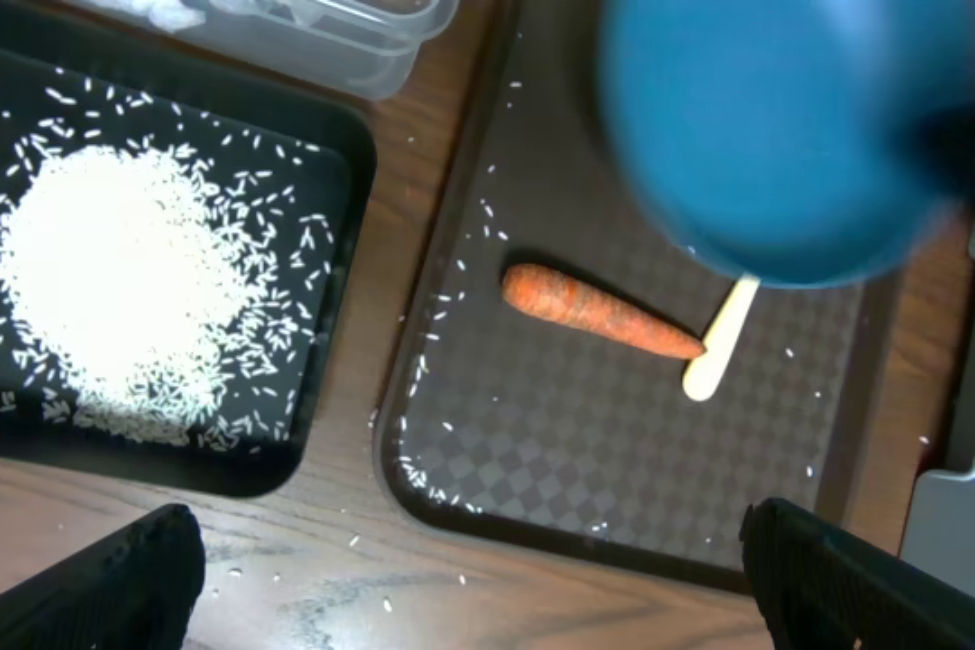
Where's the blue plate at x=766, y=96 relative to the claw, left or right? right
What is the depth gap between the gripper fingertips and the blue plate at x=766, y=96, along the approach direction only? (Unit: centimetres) 26.3 centimetres
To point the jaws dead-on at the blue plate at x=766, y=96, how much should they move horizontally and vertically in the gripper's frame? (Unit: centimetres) right by 15.9 centimetres, then up by 4.5 centimetres
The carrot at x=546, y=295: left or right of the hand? right
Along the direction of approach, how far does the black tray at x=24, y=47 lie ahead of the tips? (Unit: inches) 9.2 inches
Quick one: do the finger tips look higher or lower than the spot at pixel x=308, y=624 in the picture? higher
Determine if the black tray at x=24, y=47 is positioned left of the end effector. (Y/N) Y
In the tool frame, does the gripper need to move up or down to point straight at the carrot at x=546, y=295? down
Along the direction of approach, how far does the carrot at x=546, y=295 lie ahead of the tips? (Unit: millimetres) 214 millimetres
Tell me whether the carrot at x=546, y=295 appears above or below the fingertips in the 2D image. above
